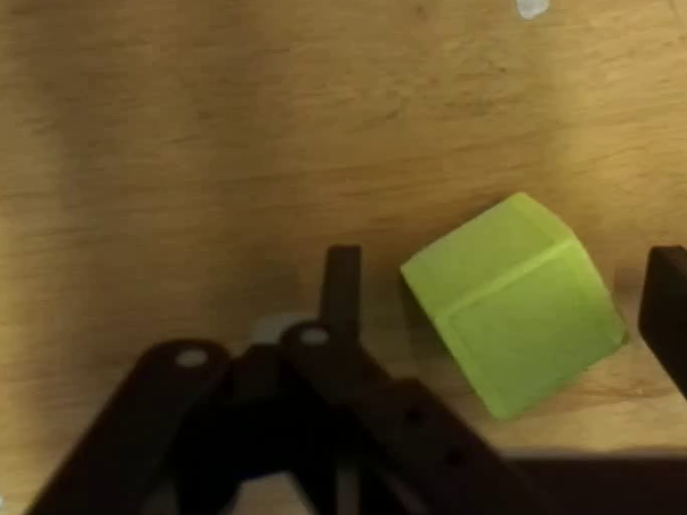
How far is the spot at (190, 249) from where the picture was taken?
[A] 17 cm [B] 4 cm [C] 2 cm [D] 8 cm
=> [A]
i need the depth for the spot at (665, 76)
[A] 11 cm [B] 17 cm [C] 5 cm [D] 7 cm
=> [B]
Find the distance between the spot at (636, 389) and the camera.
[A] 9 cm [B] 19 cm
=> [B]
